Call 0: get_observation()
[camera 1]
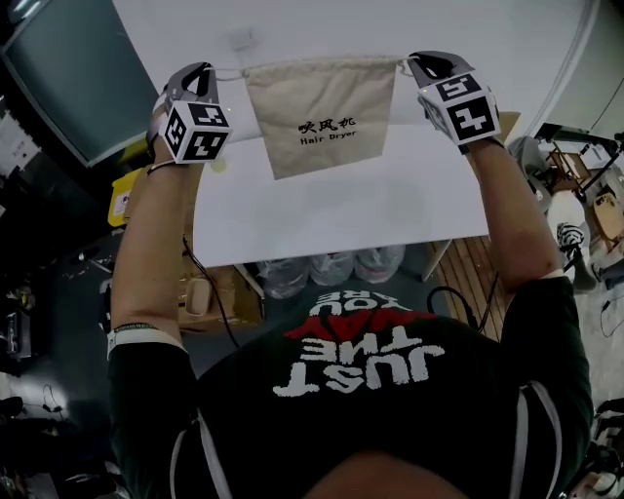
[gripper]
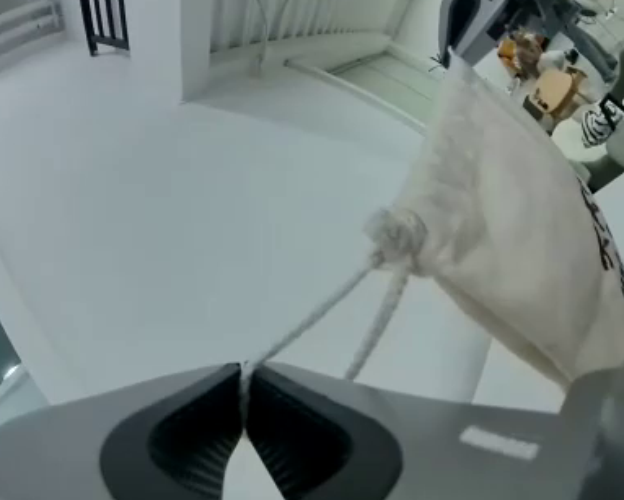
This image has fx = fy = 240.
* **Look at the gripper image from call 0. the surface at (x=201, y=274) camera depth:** 25.1in
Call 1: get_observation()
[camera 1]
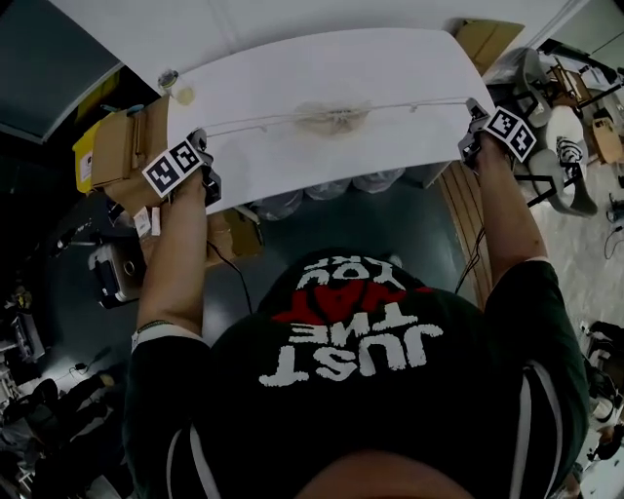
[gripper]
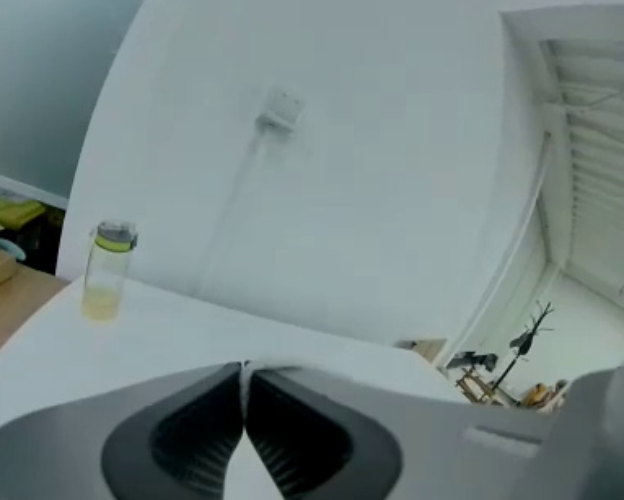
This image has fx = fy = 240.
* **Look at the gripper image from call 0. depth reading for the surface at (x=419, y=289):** 34.9in
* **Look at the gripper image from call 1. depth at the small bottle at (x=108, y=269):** 11.8in
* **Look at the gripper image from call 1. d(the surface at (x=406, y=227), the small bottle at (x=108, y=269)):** 35.7in
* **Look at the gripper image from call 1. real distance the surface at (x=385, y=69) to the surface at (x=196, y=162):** 23.4in
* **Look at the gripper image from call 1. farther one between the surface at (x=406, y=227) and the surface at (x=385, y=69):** the surface at (x=406, y=227)
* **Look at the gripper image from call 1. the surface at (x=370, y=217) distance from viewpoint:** 31.3in
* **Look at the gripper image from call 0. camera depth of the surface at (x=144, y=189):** 27.9in
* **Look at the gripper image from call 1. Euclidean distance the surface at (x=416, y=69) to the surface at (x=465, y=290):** 51.0in
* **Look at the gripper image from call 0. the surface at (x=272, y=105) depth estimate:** 50.6in
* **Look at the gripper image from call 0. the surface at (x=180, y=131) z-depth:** 36.5in
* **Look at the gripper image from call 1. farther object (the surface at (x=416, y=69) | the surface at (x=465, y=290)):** the surface at (x=465, y=290)
